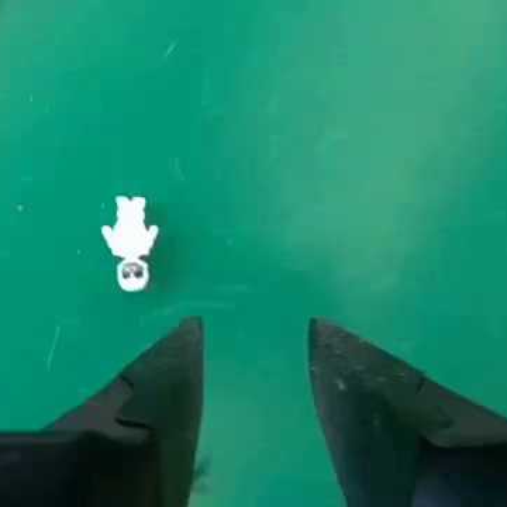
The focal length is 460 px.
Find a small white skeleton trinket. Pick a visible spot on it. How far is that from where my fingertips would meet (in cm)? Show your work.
Where the fingertips would meet: pixel (258, 337), depth ~ 11.0 cm
Small white skeleton trinket: pixel (130, 237), depth ~ 18.3 cm
Forward = object depth - fingertip depth = 18.3 - 11.0 = 7.3 cm
Right of the fingertips ~ -4.5 cm
Down from the fingertips ~ -2.7 cm
Straight-line distance = sqrt(forward**2 + right**2 + down**2) = sqrt(7.3**2 + (-4.5)**2 + (-2.7)**2) = 9.0 cm
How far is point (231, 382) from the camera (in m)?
0.19
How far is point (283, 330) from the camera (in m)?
0.19
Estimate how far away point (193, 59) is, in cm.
18.3
